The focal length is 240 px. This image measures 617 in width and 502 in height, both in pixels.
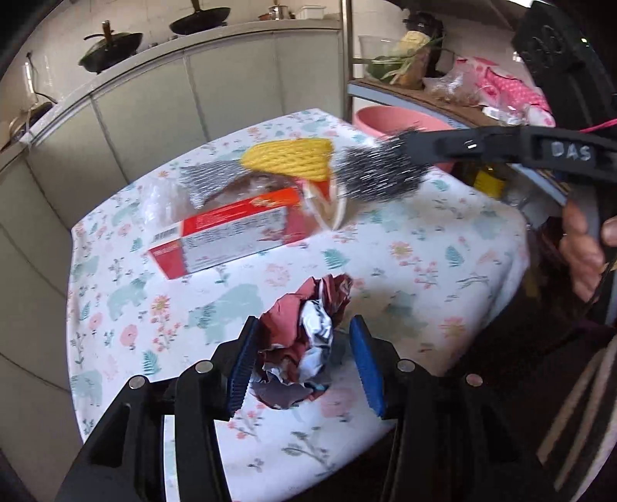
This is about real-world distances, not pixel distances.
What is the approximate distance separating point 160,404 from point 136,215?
30.7 cm

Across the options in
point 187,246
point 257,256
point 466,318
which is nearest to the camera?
point 466,318

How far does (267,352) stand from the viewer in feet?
0.365

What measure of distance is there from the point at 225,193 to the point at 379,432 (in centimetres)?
22.7

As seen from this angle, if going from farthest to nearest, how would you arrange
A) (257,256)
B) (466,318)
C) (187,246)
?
1. (257,256)
2. (187,246)
3. (466,318)

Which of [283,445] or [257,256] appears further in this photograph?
[257,256]

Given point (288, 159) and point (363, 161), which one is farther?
point (288, 159)

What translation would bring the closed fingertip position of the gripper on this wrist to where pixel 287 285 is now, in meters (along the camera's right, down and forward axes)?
(-0.015, -0.017, 0.058)

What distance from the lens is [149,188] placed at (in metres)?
0.207

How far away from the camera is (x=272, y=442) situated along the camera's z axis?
0.371 feet

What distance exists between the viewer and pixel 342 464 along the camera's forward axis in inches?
3.77

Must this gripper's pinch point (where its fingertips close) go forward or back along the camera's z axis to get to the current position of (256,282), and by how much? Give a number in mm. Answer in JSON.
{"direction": "forward", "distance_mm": 62}

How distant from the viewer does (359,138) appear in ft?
1.119

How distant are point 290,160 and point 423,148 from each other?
11.0 cm

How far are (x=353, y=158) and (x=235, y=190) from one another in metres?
0.124

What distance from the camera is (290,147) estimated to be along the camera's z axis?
0.189 meters

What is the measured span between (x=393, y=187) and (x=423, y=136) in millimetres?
37

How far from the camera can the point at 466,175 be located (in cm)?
62.3

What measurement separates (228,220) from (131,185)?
284 millimetres

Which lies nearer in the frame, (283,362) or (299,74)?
(283,362)

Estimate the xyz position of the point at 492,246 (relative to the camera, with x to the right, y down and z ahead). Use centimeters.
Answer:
(18.4, -1.6, 18.4)

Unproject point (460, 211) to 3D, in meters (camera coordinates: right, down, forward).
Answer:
(0.177, -0.060, 0.229)

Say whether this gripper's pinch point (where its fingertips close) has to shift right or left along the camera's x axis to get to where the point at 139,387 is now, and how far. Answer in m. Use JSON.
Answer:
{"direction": "left", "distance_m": 0.059}

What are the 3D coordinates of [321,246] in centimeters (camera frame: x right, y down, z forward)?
(1.3, -1.5, 21.2)

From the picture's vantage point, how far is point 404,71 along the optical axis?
0.457 m

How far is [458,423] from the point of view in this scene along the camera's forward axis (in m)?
0.050

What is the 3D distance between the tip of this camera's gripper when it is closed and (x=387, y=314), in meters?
0.068
